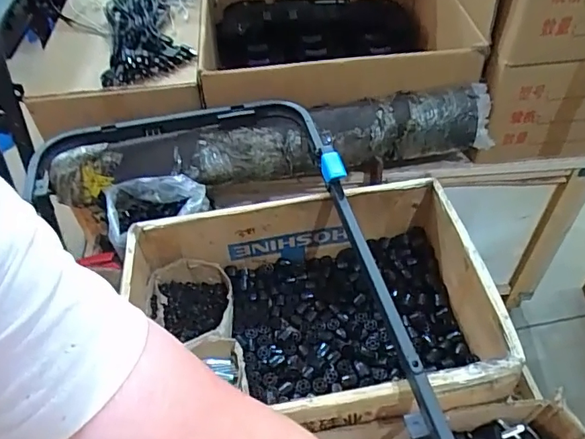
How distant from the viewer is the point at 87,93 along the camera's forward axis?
979 millimetres

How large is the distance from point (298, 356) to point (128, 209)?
42.5 centimetres

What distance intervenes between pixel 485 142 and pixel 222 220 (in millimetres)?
570

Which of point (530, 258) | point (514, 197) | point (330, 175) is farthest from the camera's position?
point (530, 258)

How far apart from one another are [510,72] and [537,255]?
651 mm

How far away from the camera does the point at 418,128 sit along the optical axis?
0.928m

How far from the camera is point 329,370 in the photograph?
753mm

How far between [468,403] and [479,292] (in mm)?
170

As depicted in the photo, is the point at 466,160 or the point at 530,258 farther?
the point at 530,258

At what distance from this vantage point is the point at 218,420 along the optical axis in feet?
0.885

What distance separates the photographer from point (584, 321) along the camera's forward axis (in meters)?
1.524

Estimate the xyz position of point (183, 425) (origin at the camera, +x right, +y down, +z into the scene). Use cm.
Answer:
(-5.6, 10.5, 25.5)

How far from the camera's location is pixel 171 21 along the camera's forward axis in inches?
46.63

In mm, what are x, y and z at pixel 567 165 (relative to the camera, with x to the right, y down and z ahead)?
(622, -123, 1109)

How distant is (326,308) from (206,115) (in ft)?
1.356

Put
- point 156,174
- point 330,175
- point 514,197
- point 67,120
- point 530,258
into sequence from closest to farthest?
point 330,175
point 156,174
point 67,120
point 514,197
point 530,258

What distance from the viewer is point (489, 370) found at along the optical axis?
0.607m

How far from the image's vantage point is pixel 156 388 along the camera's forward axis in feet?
0.835

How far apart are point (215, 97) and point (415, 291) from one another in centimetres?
54.2

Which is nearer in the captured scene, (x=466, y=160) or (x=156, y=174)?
(x=156, y=174)

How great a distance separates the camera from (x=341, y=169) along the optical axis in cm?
75.5

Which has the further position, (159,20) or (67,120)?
(159,20)

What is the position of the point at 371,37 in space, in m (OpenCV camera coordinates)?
(0.220, -0.504, 1.361)
